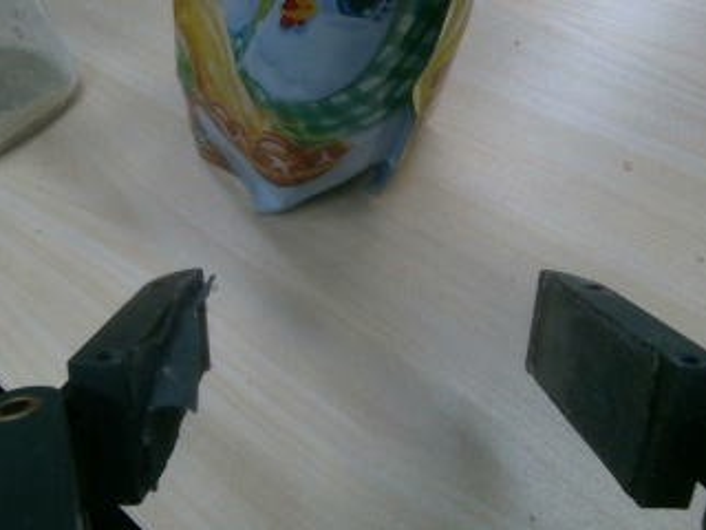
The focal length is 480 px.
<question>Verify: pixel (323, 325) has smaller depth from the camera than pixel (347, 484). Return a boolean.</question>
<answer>False</answer>
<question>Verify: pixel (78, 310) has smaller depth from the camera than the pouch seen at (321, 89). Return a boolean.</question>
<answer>False</answer>
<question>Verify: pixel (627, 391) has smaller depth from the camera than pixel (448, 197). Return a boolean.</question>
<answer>True</answer>
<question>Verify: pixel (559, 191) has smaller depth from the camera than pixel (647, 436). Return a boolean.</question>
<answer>False</answer>
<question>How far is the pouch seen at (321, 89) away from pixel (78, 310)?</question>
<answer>I'd say 10.2cm.</answer>
